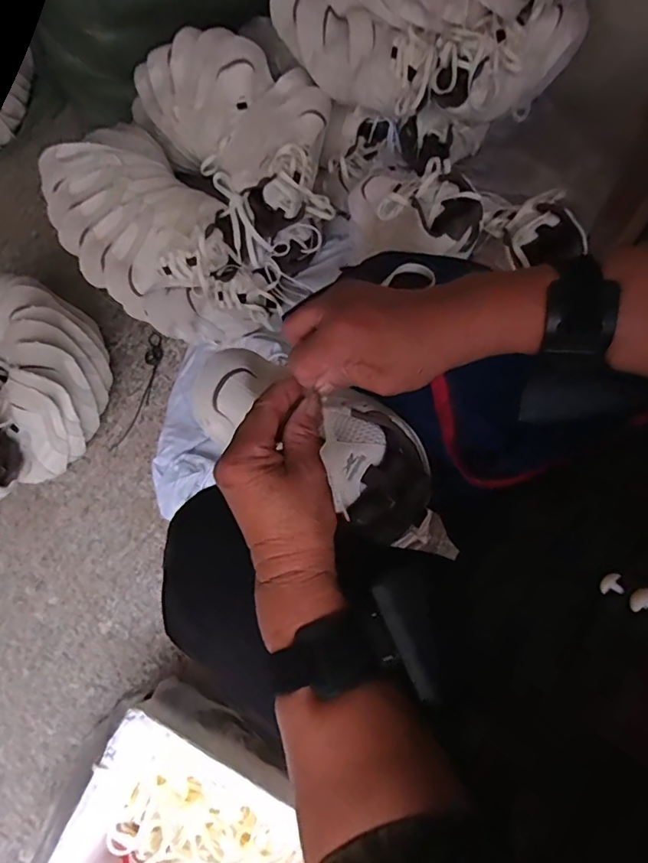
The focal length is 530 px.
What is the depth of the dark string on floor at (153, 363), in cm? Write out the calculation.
Endpoints: (155, 332), (112, 451)
Real span: about 23.4 cm
Apparent span = sqrt((155 - 112)^2 + (451 - 332)^2) = 127 px
Distance = focal length * real span / apparent span = 530 * 23.4 / 127 = 97.7 cm
